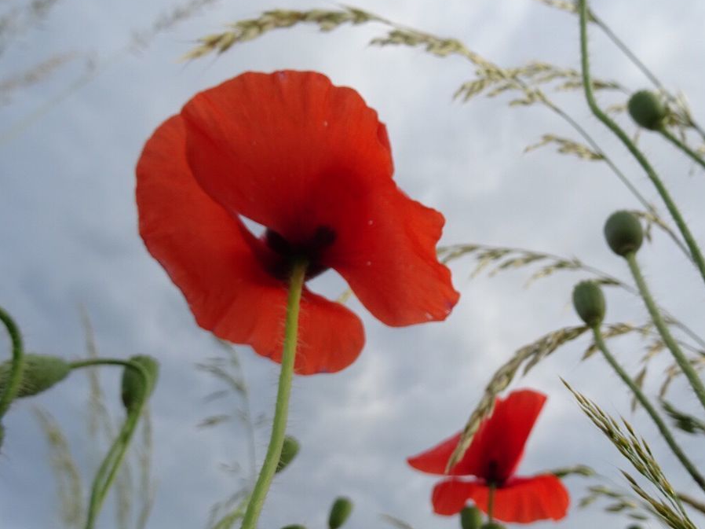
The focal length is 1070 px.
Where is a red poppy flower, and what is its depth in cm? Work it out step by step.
Location: (300, 213)
Opposite edges: (164, 123), (441, 319)
Span in the image = sqrt((441 - 164)^2 + (319 - 123)^2) = 339 px
Real span: about 6.9 cm
Depth = focal length * real span / span in the image = 1070 * 6.9 / 339 = 21.8 cm
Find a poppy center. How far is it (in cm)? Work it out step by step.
Location: (301, 251)
Opposite edges: (271, 251), (332, 244)
Span in the image = sqrt((332 - 271)^2 + (251 - 244)^2) = 61 px
Real span: about 1.3 cm
Depth = focal length * real span / span in the image = 1070 * 1.3 / 61 = 22.8 cm
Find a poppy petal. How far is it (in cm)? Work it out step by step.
Location: (229, 266)
Opposite edges: (139, 161), (330, 370)
Span in the image = sqrt((330 - 139)^2 + (370 - 161)^2) = 283 px
Real span: about 5.9 cm
Depth = focal length * real span / span in the image = 1070 * 5.9 / 283 = 22.3 cm
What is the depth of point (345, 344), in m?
0.25
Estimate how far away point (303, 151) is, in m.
0.21
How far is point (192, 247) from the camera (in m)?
0.22
